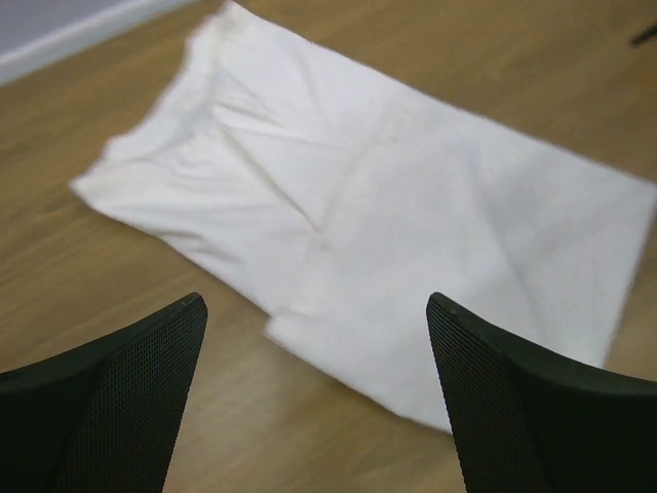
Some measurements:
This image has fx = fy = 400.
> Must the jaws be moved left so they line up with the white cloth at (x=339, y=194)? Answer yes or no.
no
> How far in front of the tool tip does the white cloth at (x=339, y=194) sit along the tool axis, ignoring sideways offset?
I'd say 16.4 centimeters.
